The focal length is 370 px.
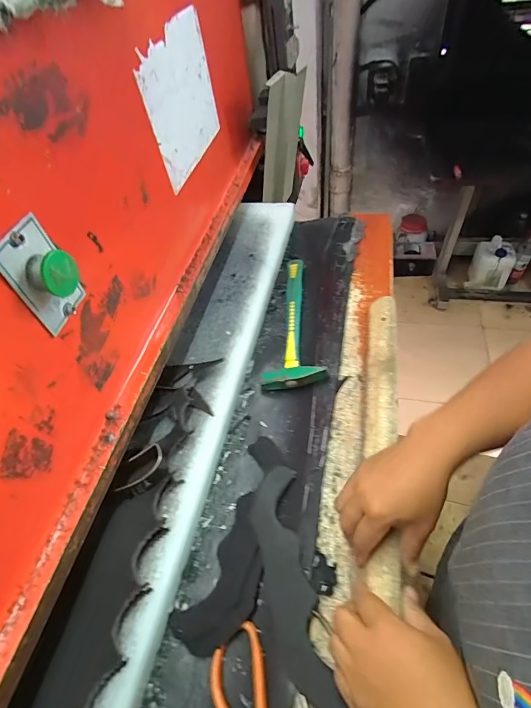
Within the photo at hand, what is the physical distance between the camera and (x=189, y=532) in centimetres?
42.5

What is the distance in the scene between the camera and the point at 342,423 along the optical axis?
49.4 centimetres

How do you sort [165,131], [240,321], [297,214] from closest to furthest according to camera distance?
[165,131], [240,321], [297,214]

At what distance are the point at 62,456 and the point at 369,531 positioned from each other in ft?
1.01

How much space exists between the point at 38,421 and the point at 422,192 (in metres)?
2.19

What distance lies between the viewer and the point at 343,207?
203.6 centimetres

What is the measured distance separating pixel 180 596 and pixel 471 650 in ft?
0.97

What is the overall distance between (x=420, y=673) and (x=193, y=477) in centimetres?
29.4

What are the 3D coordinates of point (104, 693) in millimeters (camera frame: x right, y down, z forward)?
(-142, 303, 325)

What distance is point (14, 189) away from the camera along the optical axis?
0.31 metres

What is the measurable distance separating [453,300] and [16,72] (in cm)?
203.8

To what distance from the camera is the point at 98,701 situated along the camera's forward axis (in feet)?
1.05

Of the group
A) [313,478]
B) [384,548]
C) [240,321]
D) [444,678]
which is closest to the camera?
[444,678]

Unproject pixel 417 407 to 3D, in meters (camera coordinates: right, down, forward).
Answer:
(0.696, 0.246, 1.631)

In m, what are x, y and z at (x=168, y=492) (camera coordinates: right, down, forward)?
(-0.114, 0.167, 0.441)

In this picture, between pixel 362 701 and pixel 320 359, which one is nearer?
pixel 362 701

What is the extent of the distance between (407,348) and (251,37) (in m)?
1.41

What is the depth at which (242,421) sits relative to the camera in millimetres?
535

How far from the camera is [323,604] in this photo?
36.5 centimetres

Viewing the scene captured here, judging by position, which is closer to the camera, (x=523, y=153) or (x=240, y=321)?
(x=240, y=321)

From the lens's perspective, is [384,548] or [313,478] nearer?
[384,548]

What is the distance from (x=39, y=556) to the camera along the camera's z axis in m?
0.34

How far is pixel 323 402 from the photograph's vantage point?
1.685ft
